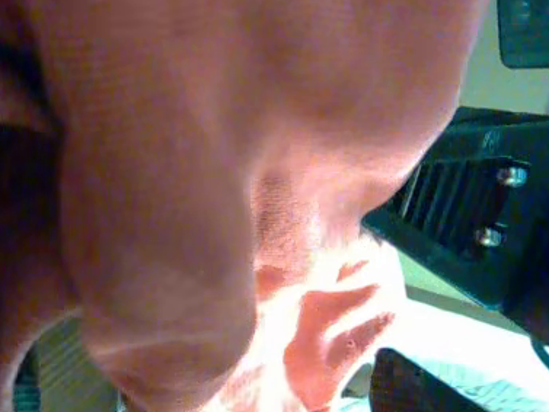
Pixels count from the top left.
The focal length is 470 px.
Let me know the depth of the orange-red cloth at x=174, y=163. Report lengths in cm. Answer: About 6.8 cm
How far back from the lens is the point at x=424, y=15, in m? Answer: About 0.089 m
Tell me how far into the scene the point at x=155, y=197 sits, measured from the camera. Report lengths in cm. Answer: About 6.8 cm
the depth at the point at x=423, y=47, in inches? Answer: About 3.6 in
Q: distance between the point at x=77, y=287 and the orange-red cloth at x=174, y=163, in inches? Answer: About 1.0 in
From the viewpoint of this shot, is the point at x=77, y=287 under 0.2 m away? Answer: Yes
